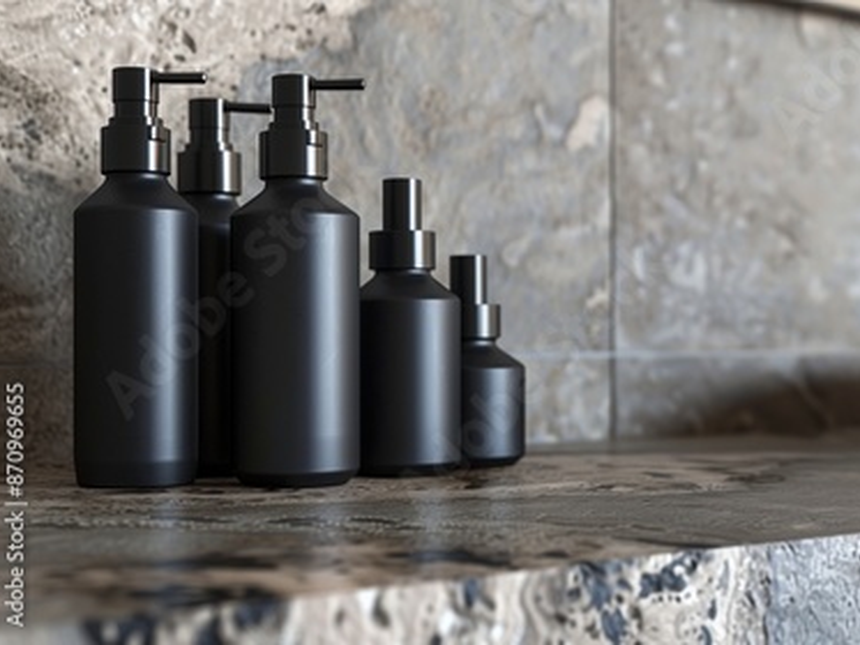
[request] How wide do my fingers need to spread to hold the matte black bottle located at 134,302?
[reply] roughly 5.7 centimetres
[request] Need to know how long the matte black bottle located at 134,302 is before moving on.
[reply] roughly 19.8 centimetres
[request] Please tell me the depth of the matte black bottle located at 134,302 as seen from the camera.
[reply] roughly 100.0 centimetres
[request] What's the z-distance of the pump nozzle located at 139,120 from the camera?
[reply] roughly 101.3 centimetres
[request] The pump nozzle located at 139,120: how long?
[reply] roughly 5.1 centimetres
